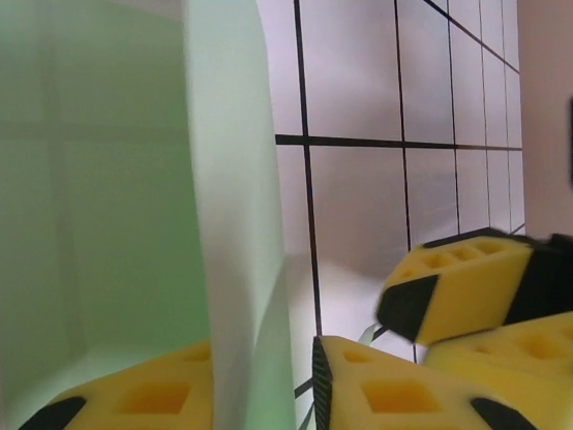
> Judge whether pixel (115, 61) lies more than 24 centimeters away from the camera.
no
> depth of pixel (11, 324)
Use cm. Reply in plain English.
The camera sees pixel (11, 324) at a depth of 8.5 centimeters.
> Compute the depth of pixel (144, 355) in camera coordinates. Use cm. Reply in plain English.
The camera is separated from pixel (144, 355) by 11.0 centimeters.
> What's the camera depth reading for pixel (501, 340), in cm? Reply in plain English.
Pixel (501, 340) appears at a camera distance of 11.6 centimeters.
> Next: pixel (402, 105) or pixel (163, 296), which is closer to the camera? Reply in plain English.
Comparing pixel (402, 105) with pixel (163, 296), the nearer to the camera is pixel (163, 296).
